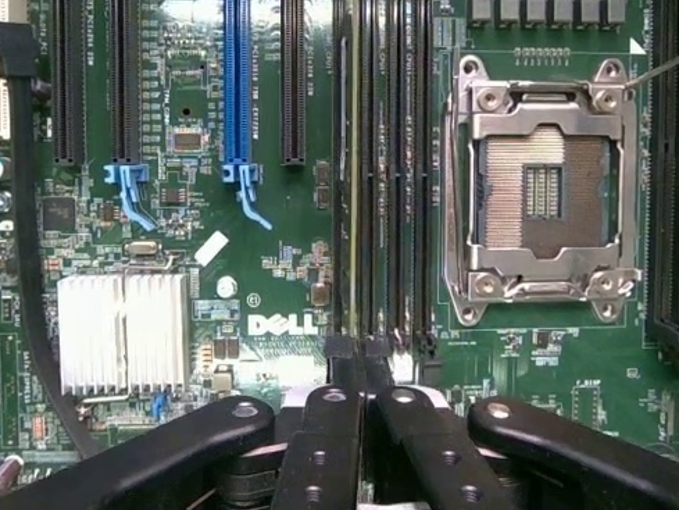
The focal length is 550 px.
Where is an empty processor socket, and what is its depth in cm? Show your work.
Position in the image: (546, 188)
Opposite edges: (538, 82), (542, 300)
Size in pixels = √((542 − 538)² + (300 − 82)²) = 218 px
True size ≈ 8.3 cm
Distance from the camera = focal length × true size ÷ size in pixels = 550 × 8.3 ÷ 218 = 20.9 cm
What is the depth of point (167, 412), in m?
0.206
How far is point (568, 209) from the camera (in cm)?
21.0
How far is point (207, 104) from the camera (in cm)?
20.3
